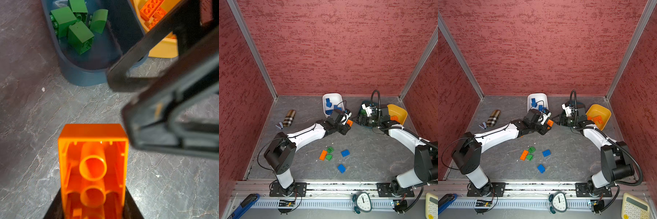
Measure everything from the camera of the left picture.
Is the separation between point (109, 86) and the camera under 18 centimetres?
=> yes
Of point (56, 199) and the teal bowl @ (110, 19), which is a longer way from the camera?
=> teal bowl @ (110, 19)
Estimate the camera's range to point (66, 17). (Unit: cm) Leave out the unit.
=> 25.8
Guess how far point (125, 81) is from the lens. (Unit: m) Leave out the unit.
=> 0.115
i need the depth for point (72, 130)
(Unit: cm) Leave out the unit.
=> 7.3
